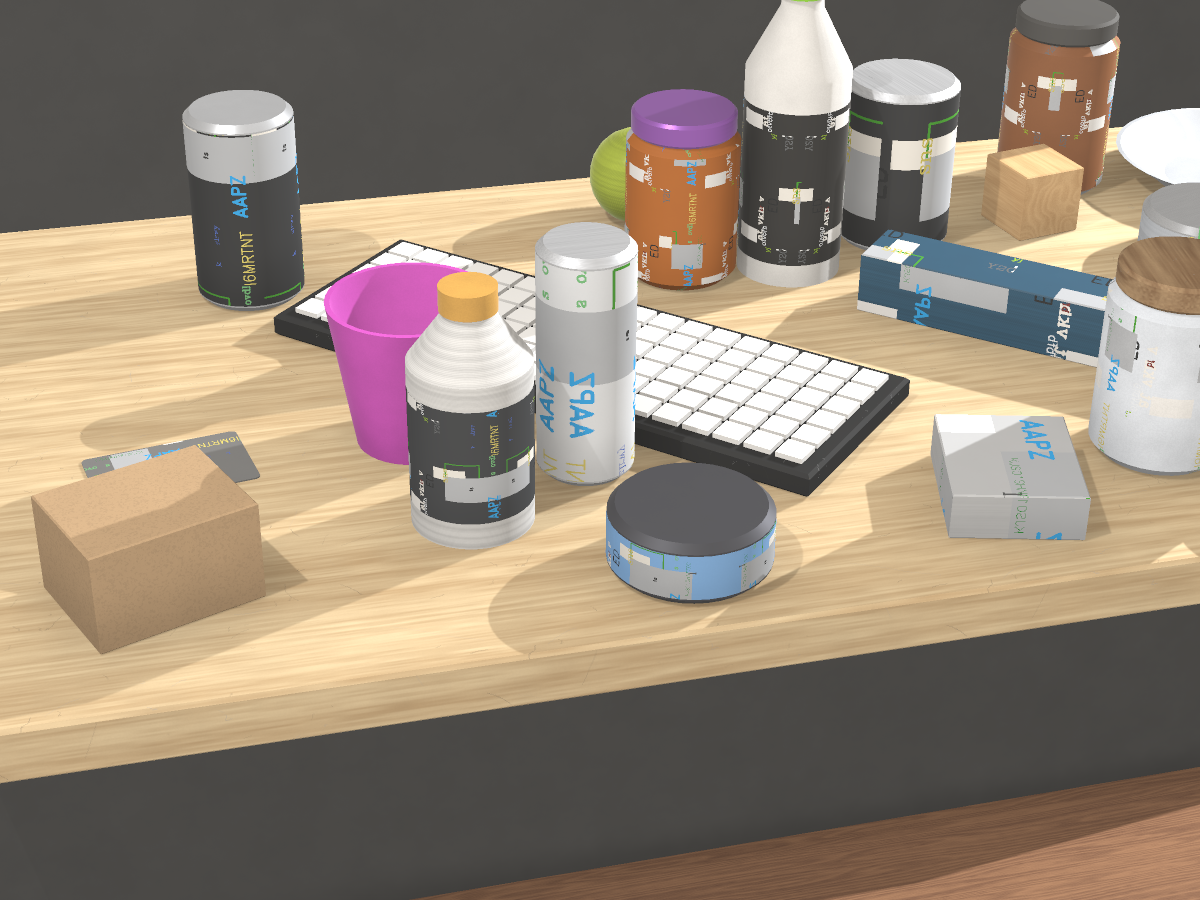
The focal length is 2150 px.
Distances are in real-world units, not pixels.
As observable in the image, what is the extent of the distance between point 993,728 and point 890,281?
907 mm

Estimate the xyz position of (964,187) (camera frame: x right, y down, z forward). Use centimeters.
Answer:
(25.4, -18.3, 150.2)

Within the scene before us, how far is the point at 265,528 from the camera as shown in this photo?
1113 mm

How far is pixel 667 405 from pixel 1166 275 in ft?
0.905

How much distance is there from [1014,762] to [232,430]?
1.173 metres

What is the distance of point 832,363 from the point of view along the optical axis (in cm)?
123.9

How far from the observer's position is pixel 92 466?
116.4cm

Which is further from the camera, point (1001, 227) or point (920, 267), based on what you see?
point (1001, 227)

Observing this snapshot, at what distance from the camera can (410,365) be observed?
1068mm

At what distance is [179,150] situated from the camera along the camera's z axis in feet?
5.279

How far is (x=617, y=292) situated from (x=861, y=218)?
1.150ft

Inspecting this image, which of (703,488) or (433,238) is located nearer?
(703,488)

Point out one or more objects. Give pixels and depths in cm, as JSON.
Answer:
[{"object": "can", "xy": [585, 352], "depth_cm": 110.7}]

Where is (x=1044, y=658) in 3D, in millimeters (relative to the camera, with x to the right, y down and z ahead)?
(430, 202, 2085)

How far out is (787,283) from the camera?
1.362 metres

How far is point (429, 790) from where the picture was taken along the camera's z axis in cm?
197.3

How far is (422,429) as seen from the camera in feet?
3.520

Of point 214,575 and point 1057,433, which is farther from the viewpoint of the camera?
point 1057,433
